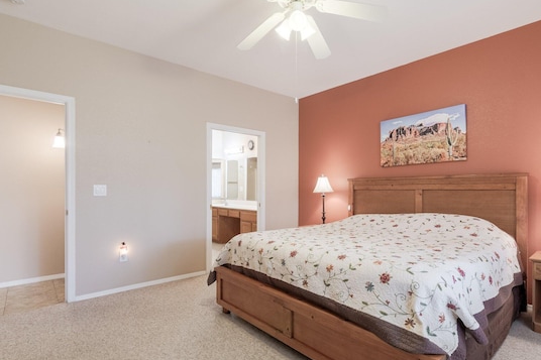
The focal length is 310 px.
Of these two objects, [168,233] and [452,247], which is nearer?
[452,247]

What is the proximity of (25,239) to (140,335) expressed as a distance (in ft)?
8.27

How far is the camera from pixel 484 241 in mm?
2314

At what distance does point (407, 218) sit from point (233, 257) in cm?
183

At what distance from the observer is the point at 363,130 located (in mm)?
4114

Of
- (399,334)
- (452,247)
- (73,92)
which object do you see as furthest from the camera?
(73,92)

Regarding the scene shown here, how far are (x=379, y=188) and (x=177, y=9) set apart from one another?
2.88m

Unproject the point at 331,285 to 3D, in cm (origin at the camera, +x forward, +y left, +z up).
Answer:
(177, -36, -63)

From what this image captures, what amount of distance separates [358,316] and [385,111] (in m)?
2.95

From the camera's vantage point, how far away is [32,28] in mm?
3030

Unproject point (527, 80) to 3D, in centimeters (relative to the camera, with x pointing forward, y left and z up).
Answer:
(274, -240, 93)

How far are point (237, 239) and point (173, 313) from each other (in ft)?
2.98

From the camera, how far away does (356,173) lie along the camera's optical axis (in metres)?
4.19

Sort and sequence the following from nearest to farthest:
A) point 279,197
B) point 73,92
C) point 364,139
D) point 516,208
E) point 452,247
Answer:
point 452,247 → point 516,208 → point 73,92 → point 364,139 → point 279,197

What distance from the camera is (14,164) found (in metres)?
3.88

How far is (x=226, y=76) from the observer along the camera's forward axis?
13.8 feet

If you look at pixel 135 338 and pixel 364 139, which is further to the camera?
pixel 364 139

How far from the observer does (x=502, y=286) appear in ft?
6.58

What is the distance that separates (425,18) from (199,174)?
2.98m

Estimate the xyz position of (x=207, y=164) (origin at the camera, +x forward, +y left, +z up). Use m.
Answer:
(4.10, 0.82, 0.19)

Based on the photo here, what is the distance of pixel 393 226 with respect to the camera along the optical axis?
123 inches

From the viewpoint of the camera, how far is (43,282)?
3.89 meters

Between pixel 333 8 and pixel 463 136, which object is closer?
pixel 333 8
